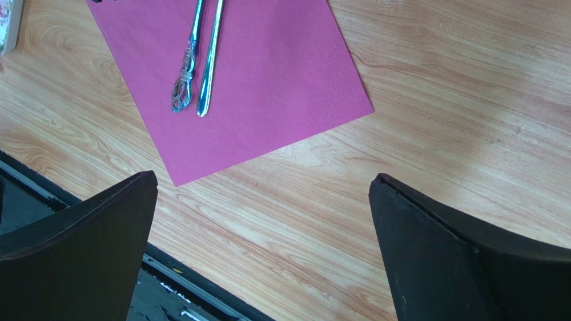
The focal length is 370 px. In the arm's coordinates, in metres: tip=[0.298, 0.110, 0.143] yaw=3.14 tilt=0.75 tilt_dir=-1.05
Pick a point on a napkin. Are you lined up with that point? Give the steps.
Napkin: pixel (278, 79)
Where the gripper would land if it went straight down: (340, 119)
Error right in the picture ~ -0.047 m
Error up in the picture ~ 0.027 m
Picture right, in the arm's axes = (cos(yaw), sin(yaw)) = (cos(3.14), sin(3.14)) = (-1.000, 0.002)
Picture up, in the arm's axes = (-sin(yaw), cos(yaw)) = (-0.002, -1.000)
Move = error right * picture right + error up * picture up = -0.047 * (-1.000, 0.002) + 0.027 * (-0.002, -1.000) = (0.047, -0.027) m
Goal = tip + move = (0.298, 0.110) + (0.047, -0.027) = (0.345, 0.083) m
Length of the move = sqrt(0.047**2 + (-0.027)**2) = 0.054 m
Lined up (within 0.02 m)? 0.054 >= 0.02, so no
